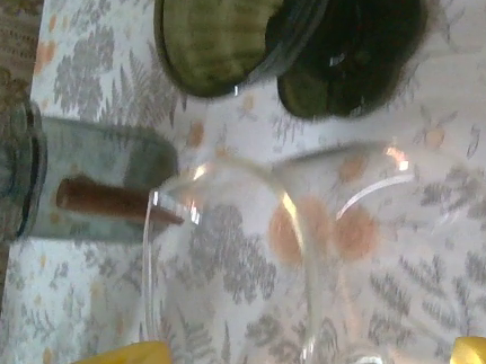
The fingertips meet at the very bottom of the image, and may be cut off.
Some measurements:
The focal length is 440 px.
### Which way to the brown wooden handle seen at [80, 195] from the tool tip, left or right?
Left

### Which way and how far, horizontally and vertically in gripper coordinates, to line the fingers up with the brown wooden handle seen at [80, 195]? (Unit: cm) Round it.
12 cm to the left, 3 cm down

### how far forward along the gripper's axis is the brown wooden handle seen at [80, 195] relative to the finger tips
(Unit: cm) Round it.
15 cm

